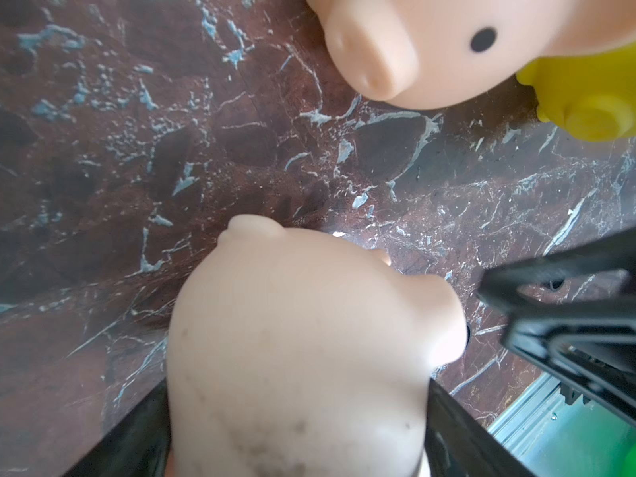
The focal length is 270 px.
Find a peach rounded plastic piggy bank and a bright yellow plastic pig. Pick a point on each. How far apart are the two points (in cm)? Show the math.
Peach rounded plastic piggy bank: at (310, 340), depth ≈ 7.2 cm
Bright yellow plastic pig: at (609, 95), depth ≈ 16.5 cm
Gap in the image plane ≈ 21.9 cm
Depth gap = 16.5 - 7.2 = 9.3 cm
Straight-line distance = sqrt(gap in the image plane^2 + depth gap^2) = sqrt(21.9^2 + 9.3^2) = 23.8 cm
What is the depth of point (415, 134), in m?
0.183
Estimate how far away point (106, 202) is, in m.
0.120
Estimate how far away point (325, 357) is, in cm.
7.1
